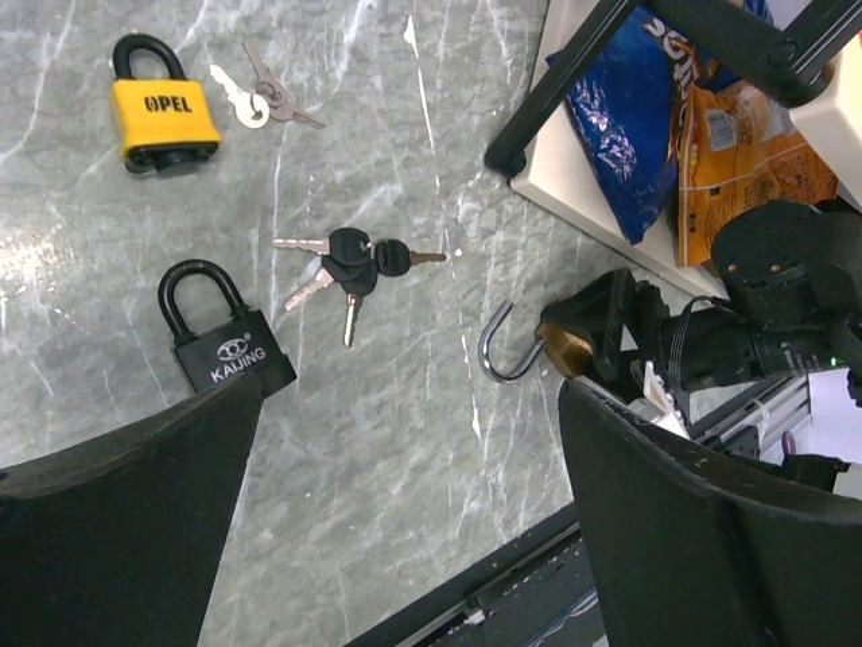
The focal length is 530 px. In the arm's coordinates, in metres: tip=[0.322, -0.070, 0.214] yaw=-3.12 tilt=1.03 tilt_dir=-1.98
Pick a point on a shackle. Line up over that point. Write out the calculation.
Shackle: pixel (193, 266)
Going straight down, the gripper lands at: (239, 359)
Offset right in the picture ~ -0.023 m
Offset up in the picture ~ 0.052 m
Picture right, in the arm's axes = (cos(yaw), sin(yaw)) = (cos(-3.12), sin(-3.12)) = (-1.000, -0.022)
Picture up, in the arm's axes = (-sin(yaw), cos(yaw)) = (0.022, -1.000)
Move = offset right * picture right + offset up * picture up = -0.023 * (-1.000, -0.022) + 0.052 * (0.022, -1.000) = (0.024, -0.051) m
Goal = tip + move = (0.322, -0.070) + (0.024, -0.051) = (0.346, -0.121) m
Distance to move = sqrt(0.024**2 + (-0.051)**2) = 0.056 m
Lined up before the move (within 0.02 m)? 0.056 >= 0.02, so no
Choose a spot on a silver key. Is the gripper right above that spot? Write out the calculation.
Silver key: pixel (321, 279)
Going straight down, the gripper lands at: (239, 359)
Offset right in the picture ~ 0.058 m
Offset up in the picture ~ 0.050 m
Picture right, in the arm's axes = (cos(yaw), sin(yaw)) = (cos(-3.12), sin(-3.12)) = (-1.000, -0.022)
Picture up, in the arm's axes = (-sin(yaw), cos(yaw)) = (0.022, -1.000)
Move = offset right * picture right + offset up * picture up = 0.058 * (-1.000, -0.022) + 0.050 * (0.022, -1.000) = (-0.057, -0.051) m
Goal = tip + move = (0.322, -0.070) + (-0.057, -0.051) = (0.265, -0.121) m
Distance to move = sqrt((-0.057)**2 + (-0.051)**2) = 0.076 m
Lined up (within 0.02 m)? 0.076 >= 0.02, so no
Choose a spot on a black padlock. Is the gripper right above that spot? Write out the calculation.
Black padlock: pixel (237, 347)
Going straight down, the gripper lands at: (239, 359)
Offset right in the picture ~ -0.001 m
Offset up in the picture ~ 0.007 m
Picture right, in the arm's axes = (cos(yaw), sin(yaw)) = (cos(-3.12), sin(-3.12)) = (-1.000, -0.022)
Picture up, in the arm's axes = (-sin(yaw), cos(yaw)) = (0.022, -1.000)
Move = offset right * picture right + offset up * picture up = -0.001 * (-1.000, -0.022) + 0.007 * (0.022, -1.000) = (0.001, -0.007) m
Goal = tip + move = (0.322, -0.070) + (0.001, -0.007) = (0.323, -0.077) m
Distance to move = sqrt(0.001**2 + (-0.007)**2) = 0.007 m
Lined up (within 0.02 m)? 0.007 < 0.02, so yes
